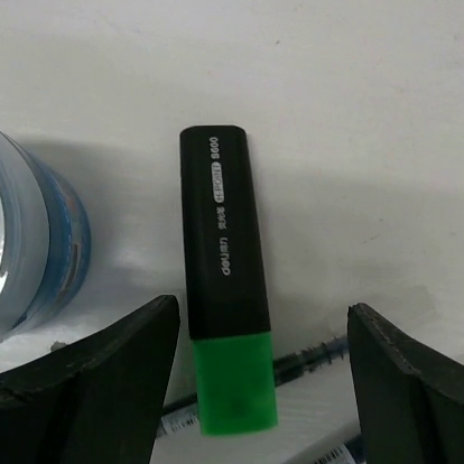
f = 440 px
Operator: Give me the side offset to the green cap @ (234, 364), measured from the fingertips.
Robot: left: 8 mm
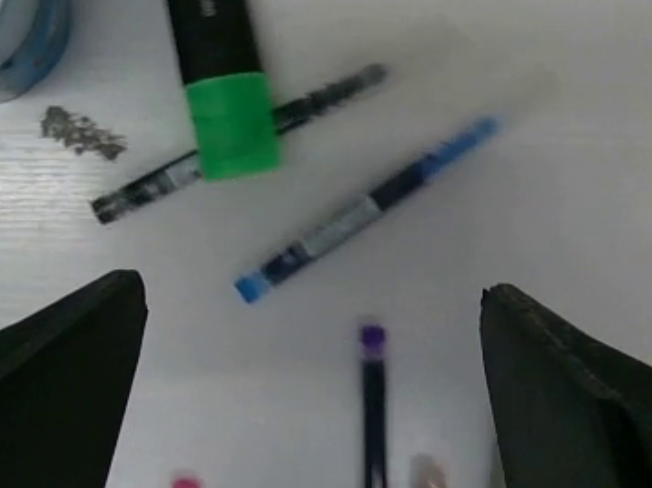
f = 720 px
Operator: Give me the side offset to the green cap @ (230, 106), measured from the fingertips.
Robot: left: 29 mm
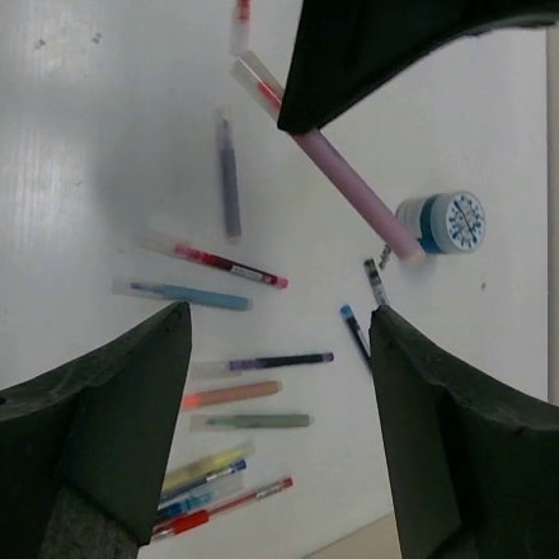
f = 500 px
Operator: Give me the side offset to the purple pen @ (310, 358), measured from the fingertips.
Robot: right: 17 mm
